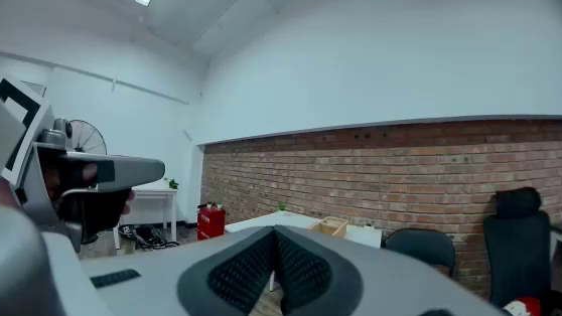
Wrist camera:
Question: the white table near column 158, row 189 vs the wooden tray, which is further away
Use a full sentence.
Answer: Of the white table near column 158, row 189 and the wooden tray, the more remote from the camera is the white table.

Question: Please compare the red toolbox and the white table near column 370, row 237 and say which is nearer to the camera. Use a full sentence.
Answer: Comparing the red toolbox and the white table near column 370, row 237, the smaller distance from the camera belongs to the white table.

